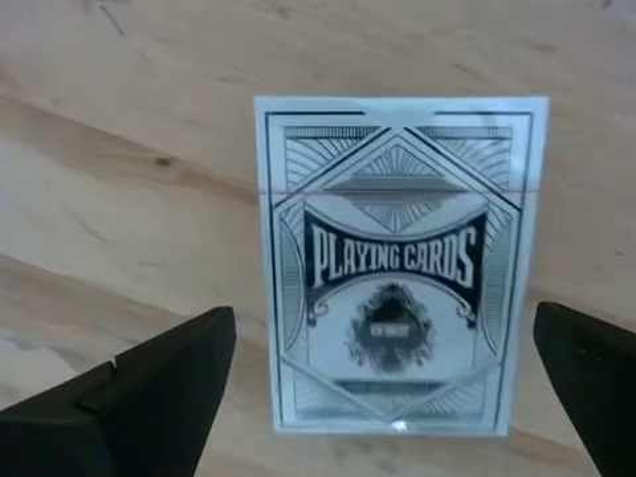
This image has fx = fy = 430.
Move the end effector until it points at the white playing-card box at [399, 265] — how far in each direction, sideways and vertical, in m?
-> right by 0.004 m / up by 0.014 m
